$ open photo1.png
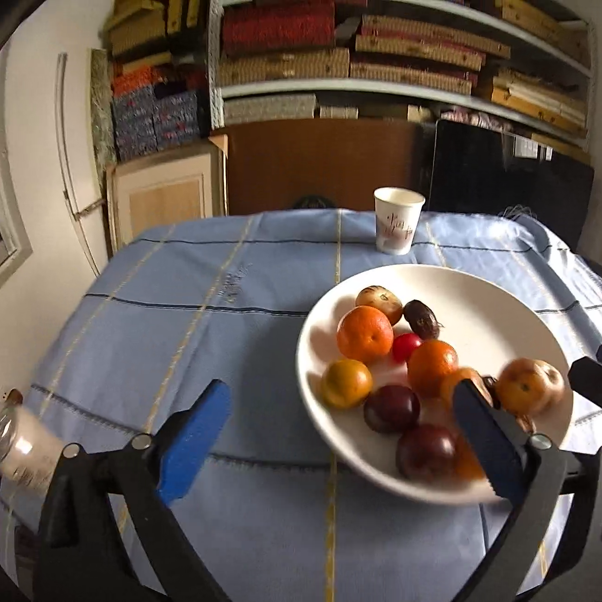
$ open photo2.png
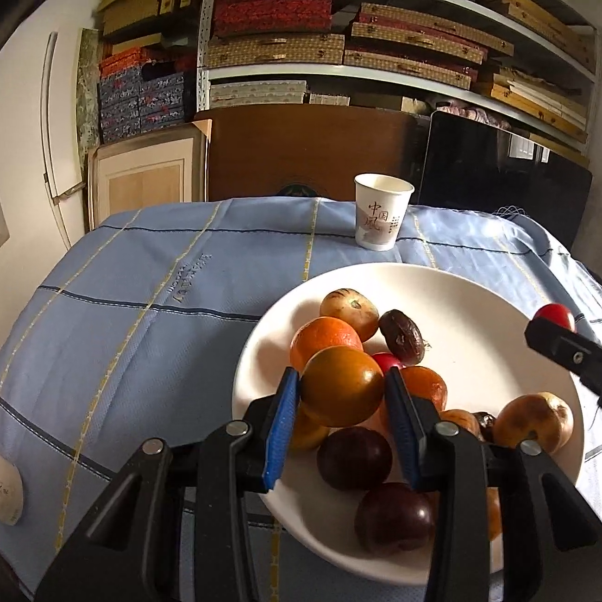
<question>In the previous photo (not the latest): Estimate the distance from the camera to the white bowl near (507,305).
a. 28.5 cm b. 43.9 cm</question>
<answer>a</answer>
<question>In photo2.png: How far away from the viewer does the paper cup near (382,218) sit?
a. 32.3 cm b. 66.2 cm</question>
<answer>a</answer>
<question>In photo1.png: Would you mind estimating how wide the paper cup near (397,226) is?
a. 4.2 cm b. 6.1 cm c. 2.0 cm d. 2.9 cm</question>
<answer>b</answer>
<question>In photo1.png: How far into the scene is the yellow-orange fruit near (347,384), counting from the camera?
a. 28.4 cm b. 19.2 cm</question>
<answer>b</answer>
